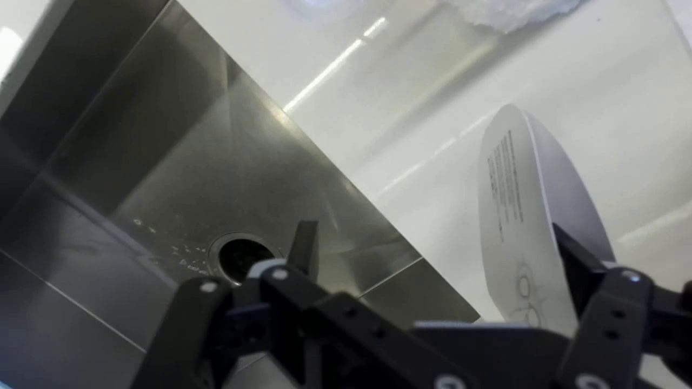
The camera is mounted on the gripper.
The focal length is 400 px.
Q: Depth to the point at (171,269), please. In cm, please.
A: Close to 59.0 cm.
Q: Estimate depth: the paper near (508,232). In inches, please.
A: Somewhere near 6.9 in.
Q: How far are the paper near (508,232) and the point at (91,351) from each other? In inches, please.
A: Just about 30.8 in.
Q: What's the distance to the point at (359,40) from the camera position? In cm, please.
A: Roughly 25.2 cm.
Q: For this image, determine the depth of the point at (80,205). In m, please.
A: Close to 0.548 m.
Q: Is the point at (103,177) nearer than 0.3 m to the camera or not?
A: No.
